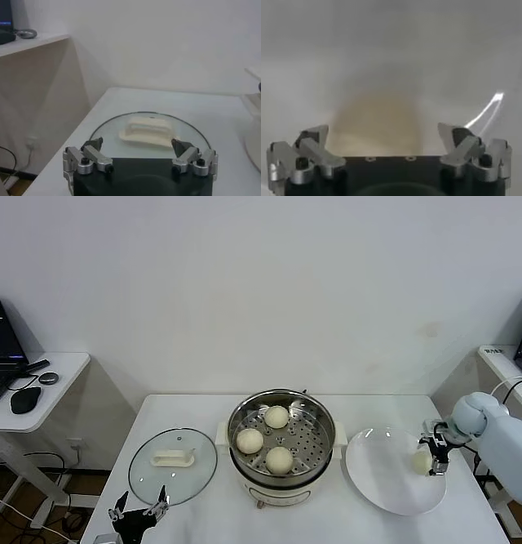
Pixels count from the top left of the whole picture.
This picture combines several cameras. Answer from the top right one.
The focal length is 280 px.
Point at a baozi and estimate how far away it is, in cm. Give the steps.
Pixel: (379, 117)
Edges: (329, 124), (420, 124)
Size in the image = 420 - 329 = 91 px
Real size ≈ 8.5 cm
Distance from the camera = focal length * real size / size in the image = 280 * 8.5 / 91 = 26.2 cm
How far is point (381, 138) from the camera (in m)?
0.260
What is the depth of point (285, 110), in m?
0.248
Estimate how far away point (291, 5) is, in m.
0.241
